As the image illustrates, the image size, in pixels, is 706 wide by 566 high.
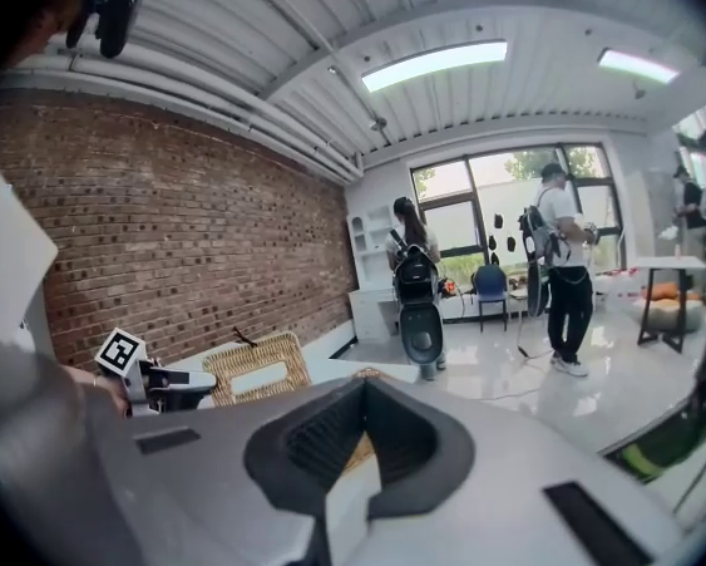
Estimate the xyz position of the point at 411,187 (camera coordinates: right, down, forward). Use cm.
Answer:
(87.8, -145.9, 261.4)

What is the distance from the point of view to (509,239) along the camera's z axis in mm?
2267

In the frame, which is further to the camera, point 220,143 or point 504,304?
point 504,304

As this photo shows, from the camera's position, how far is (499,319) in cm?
217.8

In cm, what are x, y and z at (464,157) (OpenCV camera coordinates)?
(171.9, -199.3, 235.9)

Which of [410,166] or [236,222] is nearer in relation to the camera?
[236,222]

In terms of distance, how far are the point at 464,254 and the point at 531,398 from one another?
88.27 inches

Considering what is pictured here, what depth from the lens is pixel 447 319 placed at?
8.368 ft

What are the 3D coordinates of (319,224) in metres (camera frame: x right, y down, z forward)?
(-0.445, -0.762, 2.391)

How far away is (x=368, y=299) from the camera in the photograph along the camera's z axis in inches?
96.16

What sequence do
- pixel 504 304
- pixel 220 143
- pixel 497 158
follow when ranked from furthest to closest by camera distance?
pixel 497 158, pixel 504 304, pixel 220 143

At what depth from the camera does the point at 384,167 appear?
273.3 cm

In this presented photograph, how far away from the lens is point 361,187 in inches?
115.48

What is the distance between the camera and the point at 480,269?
7.345ft

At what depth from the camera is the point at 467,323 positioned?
7.803 ft

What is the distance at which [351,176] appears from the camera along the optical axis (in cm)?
268.3

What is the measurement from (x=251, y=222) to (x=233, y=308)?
0.745m

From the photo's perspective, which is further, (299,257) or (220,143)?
(299,257)

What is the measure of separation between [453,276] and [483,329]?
0.989 meters

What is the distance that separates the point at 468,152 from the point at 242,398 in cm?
357.3

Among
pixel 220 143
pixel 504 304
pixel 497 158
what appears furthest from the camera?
pixel 497 158

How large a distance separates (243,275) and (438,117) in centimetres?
293.2

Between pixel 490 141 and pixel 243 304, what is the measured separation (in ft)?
11.903
